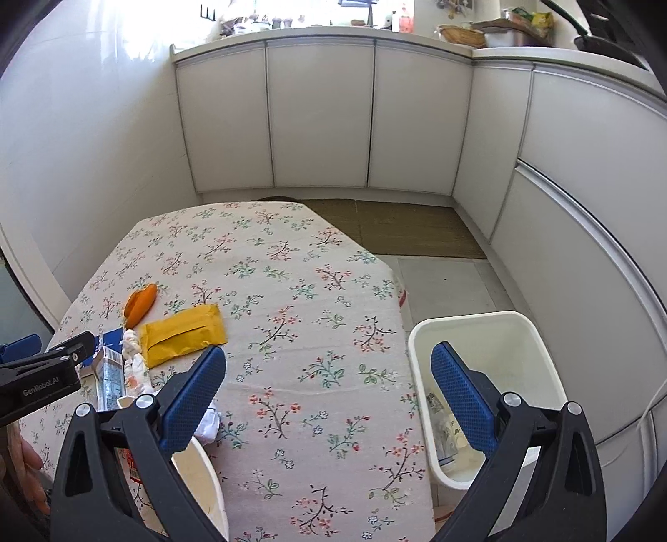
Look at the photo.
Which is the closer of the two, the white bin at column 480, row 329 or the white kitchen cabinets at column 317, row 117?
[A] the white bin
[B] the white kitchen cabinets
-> [A] the white bin
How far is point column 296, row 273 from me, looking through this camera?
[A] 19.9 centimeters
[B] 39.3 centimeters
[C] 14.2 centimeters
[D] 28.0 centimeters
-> [B] 39.3 centimeters
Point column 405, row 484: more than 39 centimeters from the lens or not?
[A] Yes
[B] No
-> [B] No
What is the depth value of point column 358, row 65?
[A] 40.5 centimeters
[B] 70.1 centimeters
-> [B] 70.1 centimeters
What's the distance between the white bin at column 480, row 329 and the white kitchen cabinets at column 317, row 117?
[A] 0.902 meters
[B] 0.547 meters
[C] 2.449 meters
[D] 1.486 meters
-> [A] 0.902 meters
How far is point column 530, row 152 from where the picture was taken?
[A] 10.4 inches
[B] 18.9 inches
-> [B] 18.9 inches
